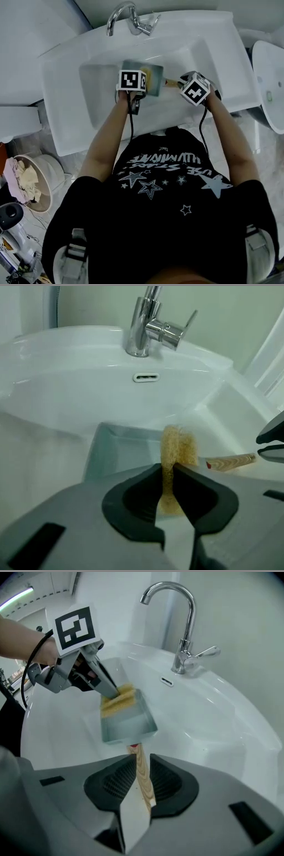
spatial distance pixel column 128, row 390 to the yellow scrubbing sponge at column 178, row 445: 138 millimeters
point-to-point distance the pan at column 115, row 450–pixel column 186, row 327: 268 millimeters
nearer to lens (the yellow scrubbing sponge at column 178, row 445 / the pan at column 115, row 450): the yellow scrubbing sponge
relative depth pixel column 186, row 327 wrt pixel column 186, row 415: -176 millimeters
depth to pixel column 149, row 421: 264 millimeters
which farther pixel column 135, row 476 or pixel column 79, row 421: pixel column 79, row 421
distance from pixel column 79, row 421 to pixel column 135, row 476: 168 millimeters
